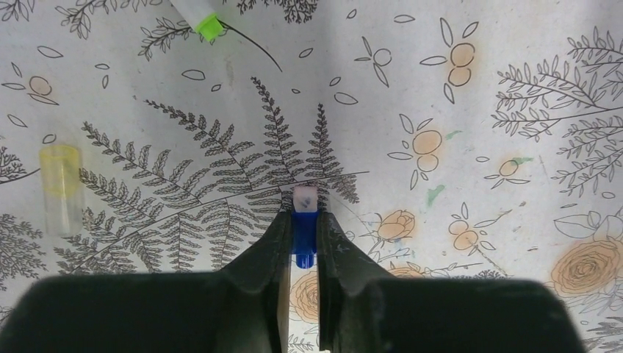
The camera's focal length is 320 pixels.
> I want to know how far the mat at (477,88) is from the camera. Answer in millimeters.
~128 millimetres
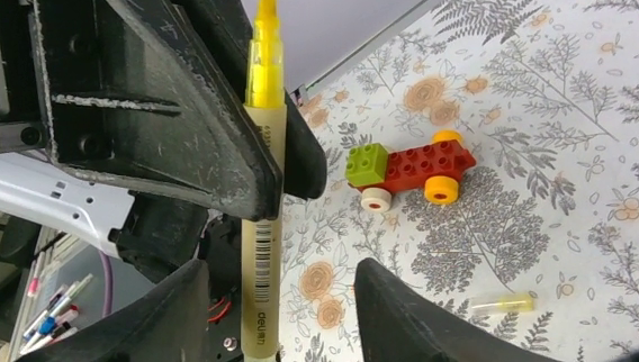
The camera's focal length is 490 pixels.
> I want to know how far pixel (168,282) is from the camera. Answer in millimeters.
~115 millimetres
